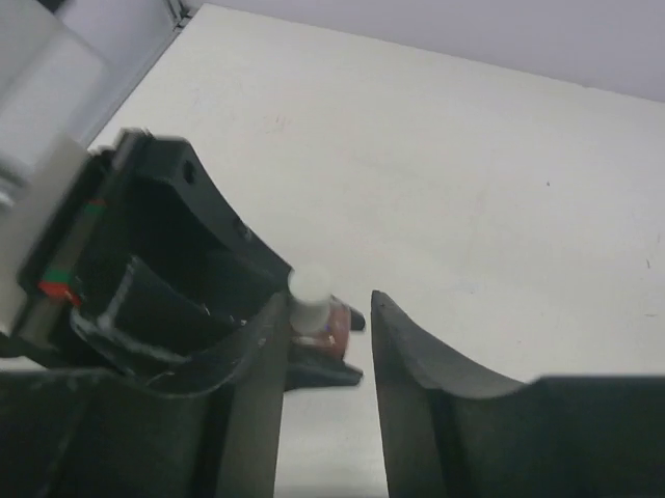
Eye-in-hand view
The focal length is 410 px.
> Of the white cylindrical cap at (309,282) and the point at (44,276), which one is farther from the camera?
I think the white cylindrical cap at (309,282).
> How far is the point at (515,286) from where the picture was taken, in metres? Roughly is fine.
That's 0.49 metres.
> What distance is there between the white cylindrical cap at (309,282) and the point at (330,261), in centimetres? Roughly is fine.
Around 38 centimetres, point to point.
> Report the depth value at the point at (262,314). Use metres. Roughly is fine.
Looks like 0.12 metres.
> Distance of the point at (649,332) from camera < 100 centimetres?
yes
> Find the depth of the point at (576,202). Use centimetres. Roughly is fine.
54 centimetres or so.
